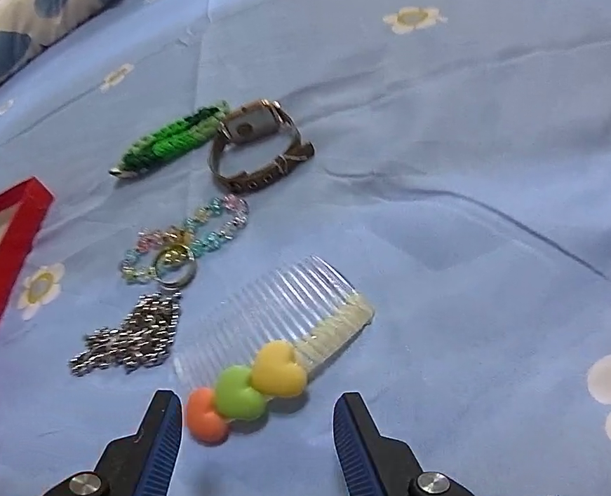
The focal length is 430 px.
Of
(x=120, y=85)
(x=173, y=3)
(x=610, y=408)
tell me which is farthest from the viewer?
(x=173, y=3)

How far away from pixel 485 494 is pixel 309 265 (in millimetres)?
115

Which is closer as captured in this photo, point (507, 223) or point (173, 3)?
point (507, 223)

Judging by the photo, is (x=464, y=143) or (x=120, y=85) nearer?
(x=464, y=143)

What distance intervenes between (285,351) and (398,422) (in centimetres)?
4.5

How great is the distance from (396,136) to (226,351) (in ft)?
0.46

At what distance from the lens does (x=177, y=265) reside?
215mm

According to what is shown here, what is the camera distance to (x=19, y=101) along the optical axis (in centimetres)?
57.1

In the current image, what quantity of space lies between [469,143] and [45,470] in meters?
0.26

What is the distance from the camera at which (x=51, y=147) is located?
1.287ft

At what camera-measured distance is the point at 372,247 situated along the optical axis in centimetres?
18.1

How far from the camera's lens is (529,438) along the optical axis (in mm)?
111

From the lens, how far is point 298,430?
0.14 meters

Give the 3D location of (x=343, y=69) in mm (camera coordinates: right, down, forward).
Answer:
(28, -123, 281)

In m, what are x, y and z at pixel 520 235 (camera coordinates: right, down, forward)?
(0.087, -0.007, 0.159)

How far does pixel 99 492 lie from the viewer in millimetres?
66

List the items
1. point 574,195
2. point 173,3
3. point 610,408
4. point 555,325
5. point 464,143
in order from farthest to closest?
point 173,3 > point 464,143 > point 574,195 > point 555,325 > point 610,408

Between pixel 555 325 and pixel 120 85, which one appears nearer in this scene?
pixel 555 325

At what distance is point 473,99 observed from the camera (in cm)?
22.2

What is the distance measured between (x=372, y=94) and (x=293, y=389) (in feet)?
0.62

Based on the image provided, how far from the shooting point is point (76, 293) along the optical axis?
231 millimetres

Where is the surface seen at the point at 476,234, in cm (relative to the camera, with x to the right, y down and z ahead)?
(7.0, -0.7, 16.6)

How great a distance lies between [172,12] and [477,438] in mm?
603
